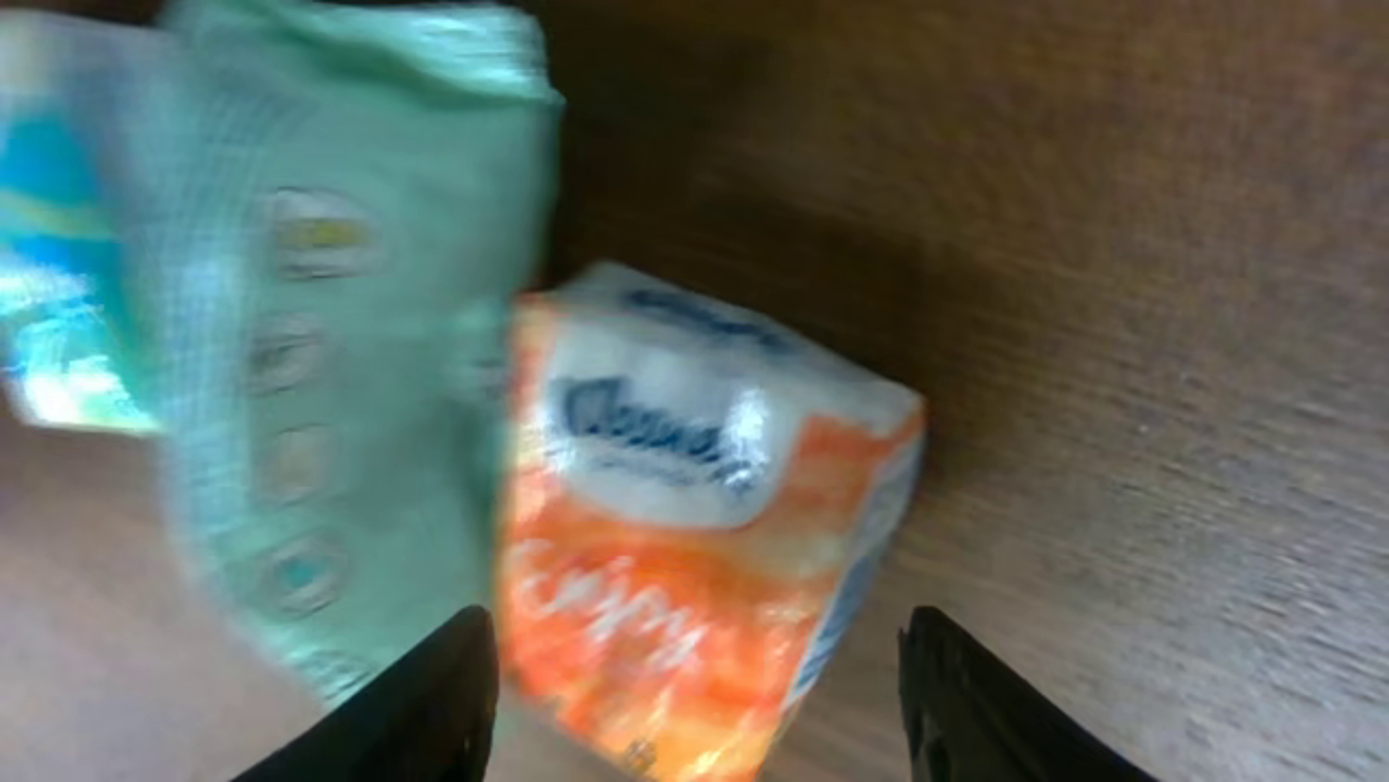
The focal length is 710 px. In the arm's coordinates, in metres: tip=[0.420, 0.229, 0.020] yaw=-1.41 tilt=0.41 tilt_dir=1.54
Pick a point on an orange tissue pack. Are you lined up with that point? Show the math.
Orange tissue pack: at (699, 511)
Spot straight below the gripper: (690, 640)
Offset right in the picture ≈ 0.001 m
Offset up in the picture ≈ 0.019 m
Picture right, in the arm's axes = (cos(yaw), sin(yaw)) = (cos(-1.41), sin(-1.41)) = (0.160, -0.987)
Picture up, in the arm's axes = (-sin(yaw), cos(yaw)) = (0.987, 0.160)
Move = offset right · picture right + offset up · picture up = 0.001 · (0.160, -0.987) + 0.019 · (0.987, 0.160) = (0.019, 0.002) m
Target = tip + move = (0.420, 0.229) + (0.019, 0.002) = (0.439, 0.231) m
Length of the move = √(0.019² + 0.002²) = 0.019 m
Lined up (within 0.02 m)? 0.019 < 0.02, so yes
